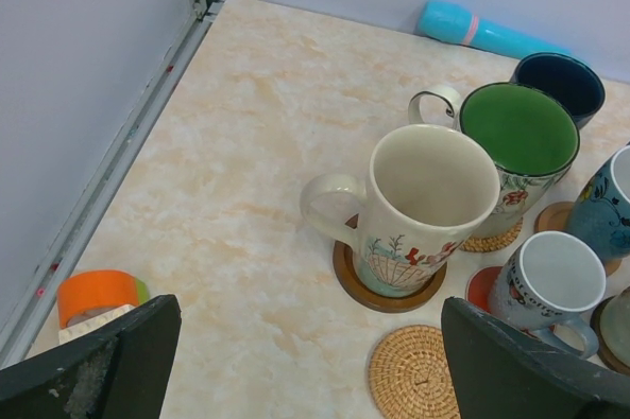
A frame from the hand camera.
If the tape roll were in the middle of the frame, which direction, left or right, would the camera turn to put the green cup seen at 520,139 there instead?
right
Going straight to the tape roll from the green cup seen at 520,139, does the wrist move toward the image's right or left side?
left
If you swept your eyes down from the top edge of the picture, which of the tape roll or the cream cup seen at 428,203 would you come to first?
the cream cup
Does the cream cup seen at 428,203 appear somewhere other than left of the photo's centre?
yes
